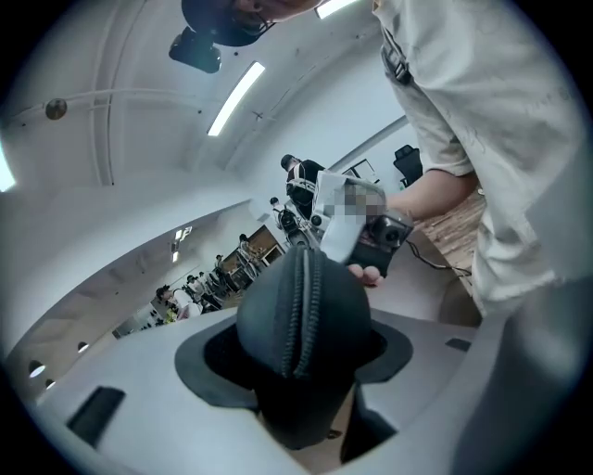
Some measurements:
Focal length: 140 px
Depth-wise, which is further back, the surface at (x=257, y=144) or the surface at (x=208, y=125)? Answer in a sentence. Depth comparison of the surface at (x=257, y=144) and the surface at (x=208, y=125): the farther is the surface at (x=257, y=144).
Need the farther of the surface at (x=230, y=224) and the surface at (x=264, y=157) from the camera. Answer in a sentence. Comparing the surface at (x=264, y=157) and the surface at (x=230, y=224), the more distant object is the surface at (x=230, y=224).
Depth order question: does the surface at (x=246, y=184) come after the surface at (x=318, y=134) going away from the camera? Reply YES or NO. YES
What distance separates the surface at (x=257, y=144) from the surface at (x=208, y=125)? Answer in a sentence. Between the surface at (x=257, y=144) and the surface at (x=208, y=125), the distance is 1.21 metres.
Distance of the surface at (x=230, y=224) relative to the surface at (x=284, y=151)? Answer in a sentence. Between the surface at (x=284, y=151) and the surface at (x=230, y=224), the distance is 3.07 metres.
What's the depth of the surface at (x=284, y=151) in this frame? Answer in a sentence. From the viewpoint of this photo, the surface at (x=284, y=151) is 2.82 metres away.
